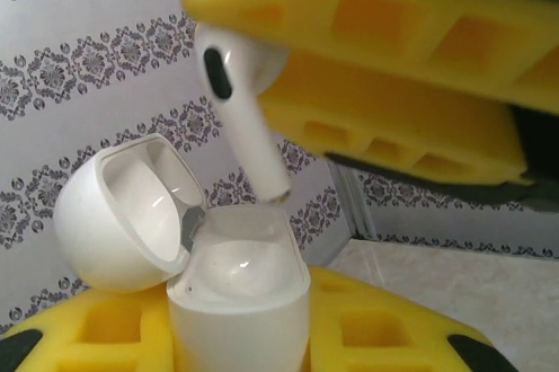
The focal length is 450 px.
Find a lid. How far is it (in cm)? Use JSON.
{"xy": [127, 198], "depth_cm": 7.1}
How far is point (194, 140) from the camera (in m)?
0.688
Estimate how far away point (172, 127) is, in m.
0.665
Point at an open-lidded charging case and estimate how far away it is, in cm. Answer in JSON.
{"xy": [247, 264], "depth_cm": 6.9}
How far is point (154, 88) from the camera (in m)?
0.651
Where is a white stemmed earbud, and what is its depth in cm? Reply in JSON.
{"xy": [240, 64], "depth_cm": 6.2}
